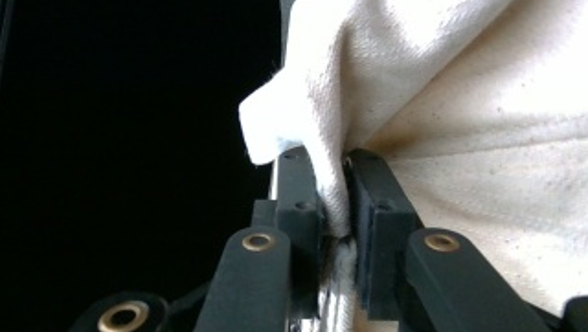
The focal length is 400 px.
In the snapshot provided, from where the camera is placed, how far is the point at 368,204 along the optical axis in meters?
0.086

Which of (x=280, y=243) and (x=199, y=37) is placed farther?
(x=199, y=37)

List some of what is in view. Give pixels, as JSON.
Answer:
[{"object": "cap", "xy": [500, 107]}]

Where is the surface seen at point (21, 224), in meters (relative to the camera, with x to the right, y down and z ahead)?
(-0.539, 0.116, 0.786)

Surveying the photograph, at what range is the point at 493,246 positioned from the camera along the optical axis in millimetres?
171

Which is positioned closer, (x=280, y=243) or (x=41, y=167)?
(x=280, y=243)

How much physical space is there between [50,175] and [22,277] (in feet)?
0.696

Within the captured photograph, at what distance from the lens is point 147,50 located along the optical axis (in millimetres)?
877

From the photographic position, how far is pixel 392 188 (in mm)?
91

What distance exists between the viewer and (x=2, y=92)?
0.747 meters

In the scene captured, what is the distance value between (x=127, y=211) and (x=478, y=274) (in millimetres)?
915

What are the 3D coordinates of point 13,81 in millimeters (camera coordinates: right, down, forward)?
(-537, -162, 754)

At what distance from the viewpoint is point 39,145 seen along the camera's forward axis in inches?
31.00

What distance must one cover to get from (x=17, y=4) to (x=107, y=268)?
0.561 meters

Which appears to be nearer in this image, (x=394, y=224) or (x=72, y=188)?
(x=394, y=224)

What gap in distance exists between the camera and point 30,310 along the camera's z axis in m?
0.812

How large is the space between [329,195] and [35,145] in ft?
2.836

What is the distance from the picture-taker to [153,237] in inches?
36.29
